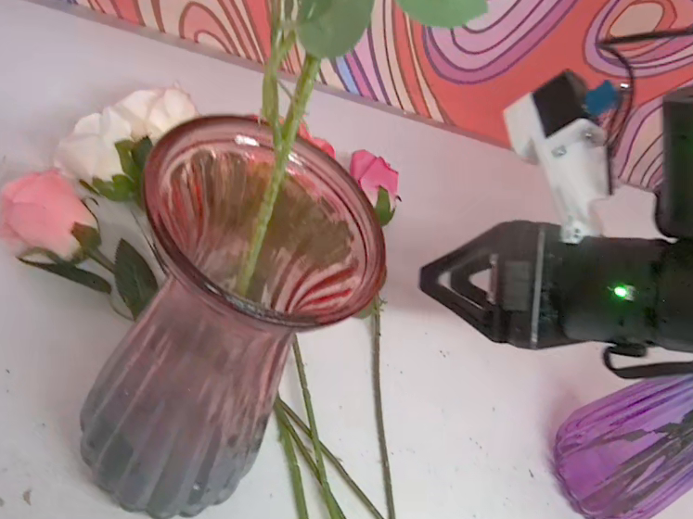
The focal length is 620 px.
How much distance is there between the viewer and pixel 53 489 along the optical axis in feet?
1.19

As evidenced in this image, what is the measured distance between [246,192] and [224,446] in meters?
0.12

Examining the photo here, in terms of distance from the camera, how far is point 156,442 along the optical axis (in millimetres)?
319

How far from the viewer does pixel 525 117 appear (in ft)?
1.21

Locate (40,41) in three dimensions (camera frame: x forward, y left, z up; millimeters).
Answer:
(569, 248, 162)

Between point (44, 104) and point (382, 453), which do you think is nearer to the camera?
point (382, 453)

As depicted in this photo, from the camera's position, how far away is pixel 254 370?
285 millimetres

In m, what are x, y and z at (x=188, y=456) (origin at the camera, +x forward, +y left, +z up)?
(0.318, 0.080, -0.096)

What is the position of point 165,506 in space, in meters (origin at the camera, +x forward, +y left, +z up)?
(0.348, 0.101, -0.132)

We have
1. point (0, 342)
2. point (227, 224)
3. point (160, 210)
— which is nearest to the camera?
point (160, 210)

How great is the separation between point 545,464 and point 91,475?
36.8 centimetres

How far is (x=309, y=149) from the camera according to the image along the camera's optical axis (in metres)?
0.29

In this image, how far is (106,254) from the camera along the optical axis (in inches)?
18.43

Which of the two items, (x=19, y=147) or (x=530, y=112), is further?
(x=19, y=147)

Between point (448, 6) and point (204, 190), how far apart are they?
4.73 inches

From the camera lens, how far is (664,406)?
453 millimetres

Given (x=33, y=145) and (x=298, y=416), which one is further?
(x=33, y=145)

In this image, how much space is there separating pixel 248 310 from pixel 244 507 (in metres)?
0.22

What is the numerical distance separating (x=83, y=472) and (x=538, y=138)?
1.067ft

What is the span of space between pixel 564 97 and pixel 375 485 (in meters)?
0.28

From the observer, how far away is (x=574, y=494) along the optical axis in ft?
1.65

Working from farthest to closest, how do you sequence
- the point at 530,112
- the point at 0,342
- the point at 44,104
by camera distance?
the point at 44,104, the point at 0,342, the point at 530,112

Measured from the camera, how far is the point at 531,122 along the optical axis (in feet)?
1.20
